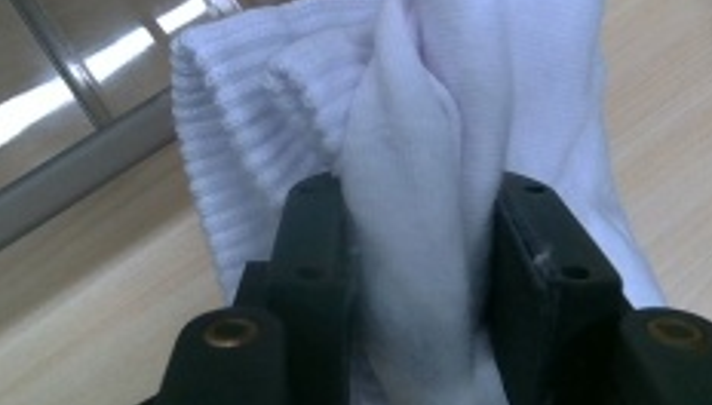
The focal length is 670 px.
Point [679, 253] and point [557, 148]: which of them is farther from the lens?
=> My answer is point [679, 253].
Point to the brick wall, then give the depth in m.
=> I can't find the brick wall in this picture.
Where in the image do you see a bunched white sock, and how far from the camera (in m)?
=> [440, 75], 0.094 meters
